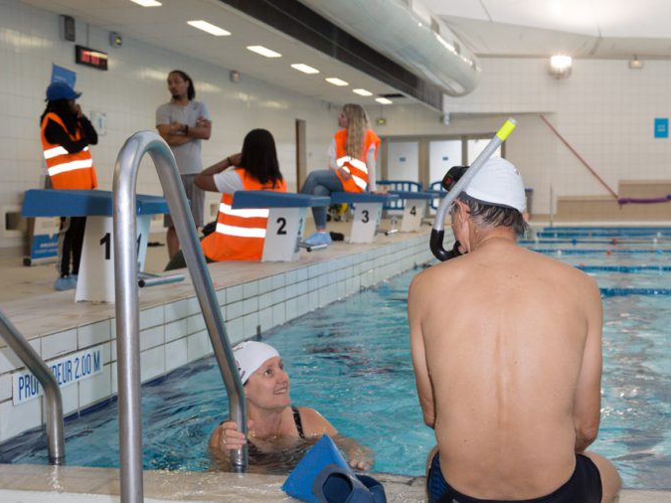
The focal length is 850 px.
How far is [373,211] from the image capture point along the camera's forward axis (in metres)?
9.19

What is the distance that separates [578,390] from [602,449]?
176 cm

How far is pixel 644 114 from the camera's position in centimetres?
1949

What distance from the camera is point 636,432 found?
3699 millimetres

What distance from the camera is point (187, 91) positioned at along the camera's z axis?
7516 millimetres

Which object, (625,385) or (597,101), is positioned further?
(597,101)

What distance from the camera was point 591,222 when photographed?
17.9 metres

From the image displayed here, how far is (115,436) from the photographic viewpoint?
3.41 m

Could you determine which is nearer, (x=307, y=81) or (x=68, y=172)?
(x=68, y=172)

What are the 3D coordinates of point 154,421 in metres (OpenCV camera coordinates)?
(-0.80, 0.75, 3.74)

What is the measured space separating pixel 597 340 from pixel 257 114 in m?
13.2

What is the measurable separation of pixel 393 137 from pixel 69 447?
1837cm

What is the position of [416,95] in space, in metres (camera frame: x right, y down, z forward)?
(1.52, -2.94, 16.13)

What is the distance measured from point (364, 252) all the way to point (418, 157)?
13.3 metres

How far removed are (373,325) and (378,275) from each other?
242 cm

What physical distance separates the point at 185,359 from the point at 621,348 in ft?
9.17

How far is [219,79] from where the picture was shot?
13.0 meters

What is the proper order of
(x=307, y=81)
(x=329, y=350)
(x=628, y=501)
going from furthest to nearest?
1. (x=307, y=81)
2. (x=329, y=350)
3. (x=628, y=501)

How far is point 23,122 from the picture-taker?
870 centimetres

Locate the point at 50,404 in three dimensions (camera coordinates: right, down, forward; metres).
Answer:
(-0.94, 0.50, 2.80)

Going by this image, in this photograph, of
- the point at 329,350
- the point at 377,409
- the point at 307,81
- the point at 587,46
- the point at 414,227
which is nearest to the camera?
the point at 377,409

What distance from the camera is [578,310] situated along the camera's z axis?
1.79 m

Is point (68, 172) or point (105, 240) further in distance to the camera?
point (68, 172)
